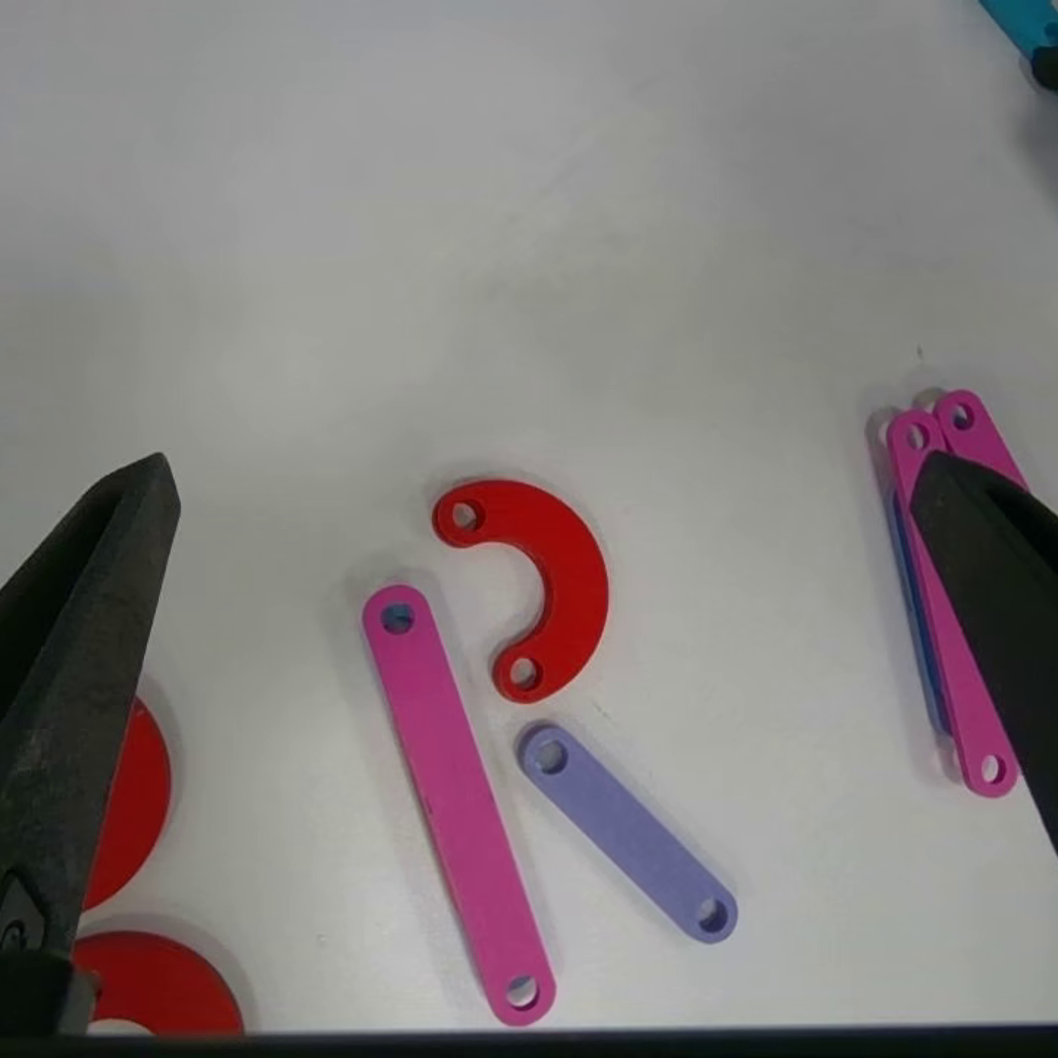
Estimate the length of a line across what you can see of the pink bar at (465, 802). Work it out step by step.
True span ~ 2.1 cm
Endpoints: (425, 816), (493, 793)
Span in pixels = sqrt((493 - 425)**2 + (816 - 793)**2) = 72 px
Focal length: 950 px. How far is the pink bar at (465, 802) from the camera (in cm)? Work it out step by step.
Depth = focal length * true span / span in pixels = 950 * 2.1 / 72 = 27.7 cm
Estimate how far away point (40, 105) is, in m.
0.28
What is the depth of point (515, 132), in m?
0.31
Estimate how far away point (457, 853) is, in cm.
27.0
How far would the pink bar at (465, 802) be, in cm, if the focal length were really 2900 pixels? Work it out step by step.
Depth = focal length * true span / span in pixels = 2900 * 2.1 / 72 = 84.6 cm
